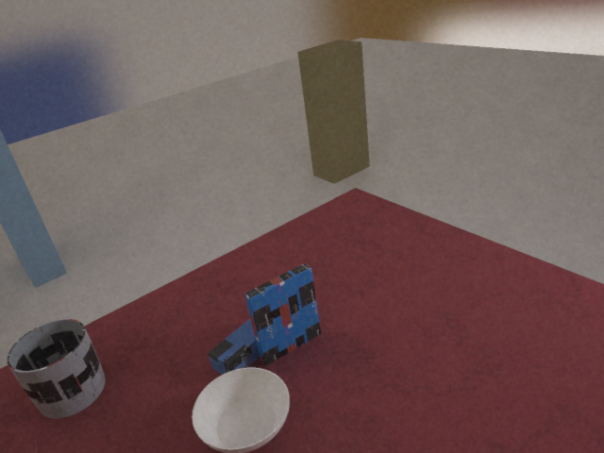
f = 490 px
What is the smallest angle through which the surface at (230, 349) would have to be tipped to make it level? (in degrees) 0
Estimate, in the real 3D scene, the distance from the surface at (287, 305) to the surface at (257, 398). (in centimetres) 10
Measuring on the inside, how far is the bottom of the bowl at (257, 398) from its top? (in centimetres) 3
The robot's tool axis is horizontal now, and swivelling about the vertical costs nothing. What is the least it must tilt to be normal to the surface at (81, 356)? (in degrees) 0
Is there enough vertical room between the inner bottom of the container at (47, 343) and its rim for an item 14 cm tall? No
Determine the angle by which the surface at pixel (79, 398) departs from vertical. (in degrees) 4
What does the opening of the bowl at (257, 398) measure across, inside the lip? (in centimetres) 9
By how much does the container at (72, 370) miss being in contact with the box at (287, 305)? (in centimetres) 18
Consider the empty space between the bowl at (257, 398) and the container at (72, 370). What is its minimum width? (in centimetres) 13
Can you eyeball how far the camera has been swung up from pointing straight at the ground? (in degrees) 60
